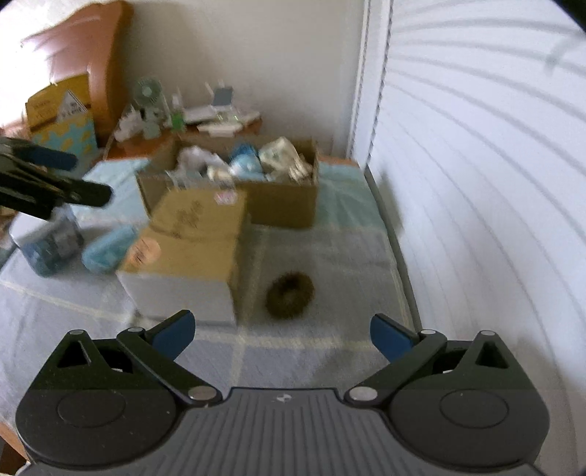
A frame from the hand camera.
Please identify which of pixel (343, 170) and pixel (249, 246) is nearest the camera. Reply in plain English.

Pixel (249, 246), it seems.

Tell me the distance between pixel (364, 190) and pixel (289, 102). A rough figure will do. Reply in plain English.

Straight line: 67 cm.

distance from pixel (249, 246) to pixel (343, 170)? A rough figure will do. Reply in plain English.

Looks like 25 cm.

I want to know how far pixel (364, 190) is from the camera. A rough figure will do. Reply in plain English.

About 41 cm from the camera.

